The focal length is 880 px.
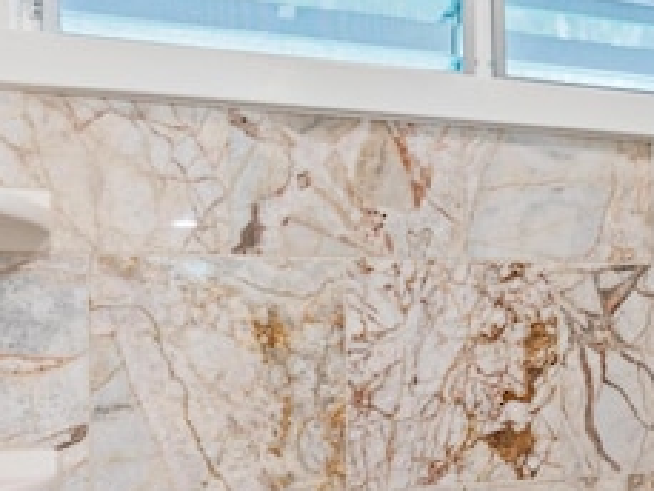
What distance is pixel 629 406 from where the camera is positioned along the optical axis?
1250 millimetres

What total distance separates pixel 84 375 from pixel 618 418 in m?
0.74

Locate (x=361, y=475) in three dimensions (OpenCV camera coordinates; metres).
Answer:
(0.05, 0.31, 1.19)

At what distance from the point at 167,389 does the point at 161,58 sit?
42 centimetres

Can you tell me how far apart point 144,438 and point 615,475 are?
0.66 m

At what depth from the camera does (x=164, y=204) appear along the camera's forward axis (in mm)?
1195

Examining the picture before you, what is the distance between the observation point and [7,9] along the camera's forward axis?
1.19 meters

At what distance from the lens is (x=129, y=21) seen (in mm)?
1342

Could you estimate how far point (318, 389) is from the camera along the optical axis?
119 centimetres

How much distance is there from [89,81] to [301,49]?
33 cm

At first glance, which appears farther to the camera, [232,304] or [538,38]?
[538,38]

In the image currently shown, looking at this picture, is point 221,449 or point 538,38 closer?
point 221,449

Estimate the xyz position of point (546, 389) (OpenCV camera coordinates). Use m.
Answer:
(0.32, 0.21, 1.24)

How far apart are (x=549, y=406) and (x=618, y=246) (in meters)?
0.27

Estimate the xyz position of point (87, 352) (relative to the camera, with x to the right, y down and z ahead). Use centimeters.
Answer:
(-29, 14, 116)

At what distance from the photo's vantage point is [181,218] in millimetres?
1197

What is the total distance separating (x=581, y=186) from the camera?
1.29 m

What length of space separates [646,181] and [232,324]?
0.65m

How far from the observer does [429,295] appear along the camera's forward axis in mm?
1230

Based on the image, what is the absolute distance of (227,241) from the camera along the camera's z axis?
120 cm
